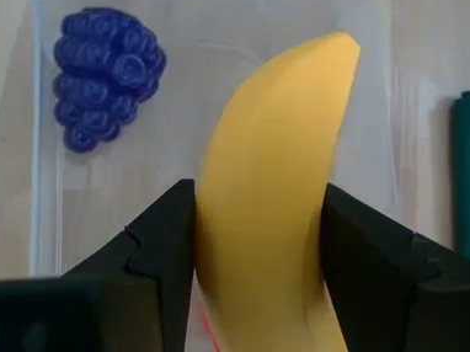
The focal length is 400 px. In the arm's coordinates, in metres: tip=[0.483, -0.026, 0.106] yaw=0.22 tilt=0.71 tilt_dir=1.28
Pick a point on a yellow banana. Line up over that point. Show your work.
Yellow banana: at (274, 204)
Where the gripper would land: (166, 220)
Offset right in the image ≈ -0.011 m (measured parallel to the ground, though from here the point appears right of the landing spot)
Offset up in the image ≈ -0.003 m
Image right, in the arm's axes = (cos(yaw), sin(yaw)) = (cos(0.22), sin(0.22)) = (0.976, 0.218)
Image up, in the arm's axes = (-sin(yaw), cos(yaw)) = (-0.218, 0.976)
Move = offset right * image right + offset up * image up = -0.011 * (0.976, 0.218) + (-0.003) * (-0.218, 0.976) = (-0.010, -0.005) m
Target = tip + move = (0.483, -0.026) + (-0.010, -0.005) = (0.473, -0.031) m
Length of the move = sqrt((-0.010)^2 + (-0.005)^2) = 0.011 m
Lined up before moving (within 0.02 m)? 0.011 < 0.02, so yes
